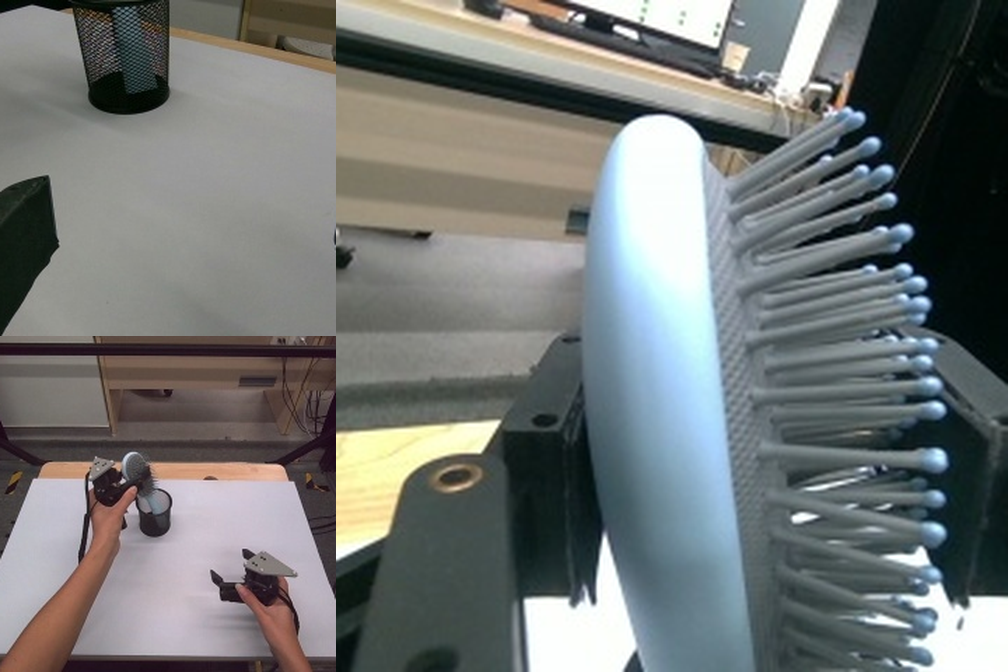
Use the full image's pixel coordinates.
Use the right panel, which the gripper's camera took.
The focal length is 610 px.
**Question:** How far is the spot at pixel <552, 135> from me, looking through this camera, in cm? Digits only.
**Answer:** 126.0

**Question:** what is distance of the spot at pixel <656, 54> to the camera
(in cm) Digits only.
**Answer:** 144.0

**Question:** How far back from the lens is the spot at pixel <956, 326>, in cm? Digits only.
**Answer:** 139.0

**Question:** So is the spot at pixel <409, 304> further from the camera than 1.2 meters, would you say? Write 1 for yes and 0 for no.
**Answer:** 1

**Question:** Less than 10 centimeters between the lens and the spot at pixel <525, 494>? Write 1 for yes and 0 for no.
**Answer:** 1

